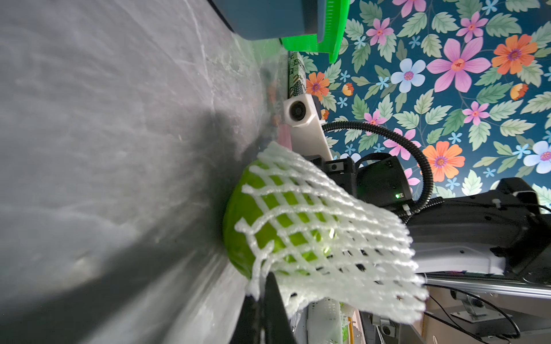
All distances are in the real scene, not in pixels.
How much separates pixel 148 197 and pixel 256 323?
0.057 m

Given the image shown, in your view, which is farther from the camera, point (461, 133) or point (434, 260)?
point (461, 133)

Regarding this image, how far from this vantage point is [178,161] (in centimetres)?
8.7

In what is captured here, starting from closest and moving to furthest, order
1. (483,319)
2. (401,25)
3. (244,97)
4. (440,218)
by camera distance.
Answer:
1. (244,97)
2. (440,218)
3. (401,25)
4. (483,319)

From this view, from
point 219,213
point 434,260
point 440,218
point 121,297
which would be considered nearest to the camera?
point 121,297

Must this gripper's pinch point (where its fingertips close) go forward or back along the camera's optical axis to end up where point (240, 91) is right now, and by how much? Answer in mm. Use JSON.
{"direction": "forward", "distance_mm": 65}

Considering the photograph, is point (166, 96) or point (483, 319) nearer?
point (166, 96)

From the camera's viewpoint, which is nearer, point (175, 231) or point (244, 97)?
point (175, 231)

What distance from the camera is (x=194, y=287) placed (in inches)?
3.86

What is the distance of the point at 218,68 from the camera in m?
0.124

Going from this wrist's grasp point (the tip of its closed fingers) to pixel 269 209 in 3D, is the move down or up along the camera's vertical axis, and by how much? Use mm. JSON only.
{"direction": "up", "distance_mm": 34}

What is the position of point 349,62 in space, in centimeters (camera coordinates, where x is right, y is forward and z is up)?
(26.9, 62.3, 33.7)

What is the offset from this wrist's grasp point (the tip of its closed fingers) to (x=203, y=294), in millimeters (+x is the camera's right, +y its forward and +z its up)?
(-34, 10, -12)

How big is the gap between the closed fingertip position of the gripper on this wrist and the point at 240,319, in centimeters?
3.1

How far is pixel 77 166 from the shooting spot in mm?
51

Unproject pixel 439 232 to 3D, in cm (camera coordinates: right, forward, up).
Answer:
(24.3, 26.9, -7.7)

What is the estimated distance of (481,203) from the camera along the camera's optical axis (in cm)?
25.1

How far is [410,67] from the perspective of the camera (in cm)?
58.5

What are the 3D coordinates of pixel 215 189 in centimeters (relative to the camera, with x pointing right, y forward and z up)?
(-3.2, 11.9, -0.9)

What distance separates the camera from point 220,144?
0.408 feet

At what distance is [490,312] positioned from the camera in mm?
665

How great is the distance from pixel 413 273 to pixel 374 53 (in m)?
0.695

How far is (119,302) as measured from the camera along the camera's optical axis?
6.1cm

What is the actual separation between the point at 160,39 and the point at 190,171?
0.175 ft

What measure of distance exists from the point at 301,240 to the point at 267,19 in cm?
12.6

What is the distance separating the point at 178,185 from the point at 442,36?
0.802 metres

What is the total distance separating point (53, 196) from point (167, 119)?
44 mm
